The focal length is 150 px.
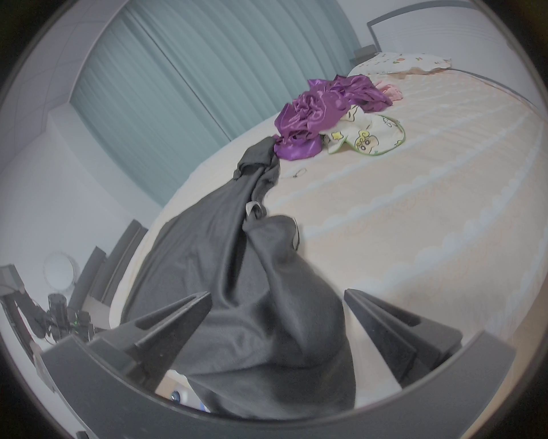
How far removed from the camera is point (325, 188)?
19.5 centimetres

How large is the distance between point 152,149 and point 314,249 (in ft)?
7.460

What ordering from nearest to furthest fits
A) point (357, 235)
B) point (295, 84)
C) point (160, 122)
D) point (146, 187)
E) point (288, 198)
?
point (357, 235) → point (288, 198) → point (295, 84) → point (160, 122) → point (146, 187)

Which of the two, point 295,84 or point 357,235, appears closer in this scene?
point 357,235

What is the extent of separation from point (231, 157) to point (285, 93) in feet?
3.678

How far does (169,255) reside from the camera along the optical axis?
309 mm

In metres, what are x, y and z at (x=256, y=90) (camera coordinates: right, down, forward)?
(-0.164, -1.258, 1.151)

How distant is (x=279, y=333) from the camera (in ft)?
0.321

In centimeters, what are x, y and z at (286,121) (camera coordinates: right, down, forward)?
(2.7, -21.0, 28.3)

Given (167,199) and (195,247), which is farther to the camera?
(167,199)

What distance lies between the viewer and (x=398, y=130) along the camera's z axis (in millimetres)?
178

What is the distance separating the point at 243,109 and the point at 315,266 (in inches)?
65.75

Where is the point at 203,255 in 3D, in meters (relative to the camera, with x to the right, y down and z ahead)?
(-0.116, 0.060, 0.226)

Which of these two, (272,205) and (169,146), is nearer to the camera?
(272,205)

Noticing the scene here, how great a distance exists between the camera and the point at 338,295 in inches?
4.17

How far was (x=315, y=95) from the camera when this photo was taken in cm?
22.7

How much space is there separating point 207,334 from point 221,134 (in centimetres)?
177.0

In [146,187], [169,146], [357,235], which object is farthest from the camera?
[146,187]

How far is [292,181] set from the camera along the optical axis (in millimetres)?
246

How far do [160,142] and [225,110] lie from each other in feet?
3.075

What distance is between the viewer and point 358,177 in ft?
0.573

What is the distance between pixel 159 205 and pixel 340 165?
277.9 cm

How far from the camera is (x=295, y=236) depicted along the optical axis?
0.157m
